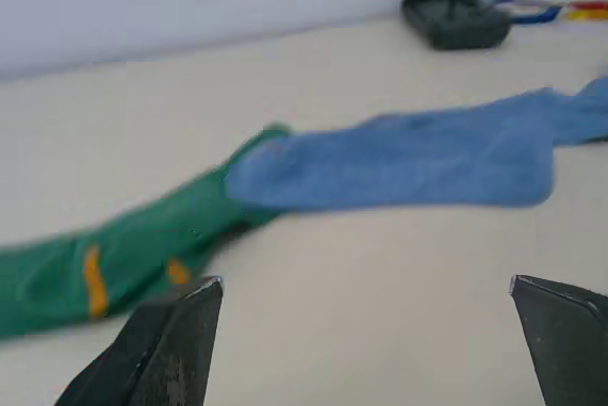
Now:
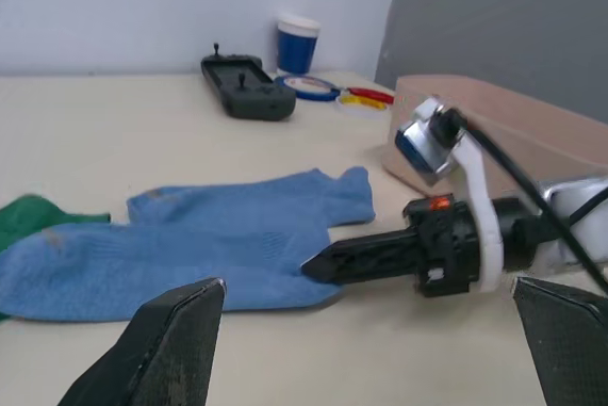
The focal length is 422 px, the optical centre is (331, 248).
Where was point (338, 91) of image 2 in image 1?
[557, 8]
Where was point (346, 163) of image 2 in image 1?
[584, 78]
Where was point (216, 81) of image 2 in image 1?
[420, 17]
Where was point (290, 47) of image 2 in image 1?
out of view
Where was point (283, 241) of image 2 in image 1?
[522, 155]
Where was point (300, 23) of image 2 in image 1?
out of view
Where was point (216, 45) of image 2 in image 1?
out of view
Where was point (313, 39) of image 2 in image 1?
out of view
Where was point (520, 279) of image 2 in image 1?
on the gripper
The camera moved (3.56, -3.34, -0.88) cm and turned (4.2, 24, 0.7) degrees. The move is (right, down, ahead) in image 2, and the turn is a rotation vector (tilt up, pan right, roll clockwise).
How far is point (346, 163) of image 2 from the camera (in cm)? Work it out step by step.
Match in image 1: (584, 78)
Lens distortion: small
Corrected for the turn = (584, 78) rotated by (-4.2, -24, -0.7) degrees = (378, 132)
Disparity in x = 378 - 346 = 32 px
Pixels from centre = 378 - 331 = 47 px
Depth = (focal length · move right - pixels from centre · move ahead) / disparity = (422 · 3.56 - 47 · (-0.88)) / 32 = (1502.32 - (-41.36)) / 32 = 1543.68 / 32 = 48.2 cm
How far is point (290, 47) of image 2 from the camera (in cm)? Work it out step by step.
Match in image 1: out of view, so can't triangulate
Depth by eye ≈ 72.6 cm
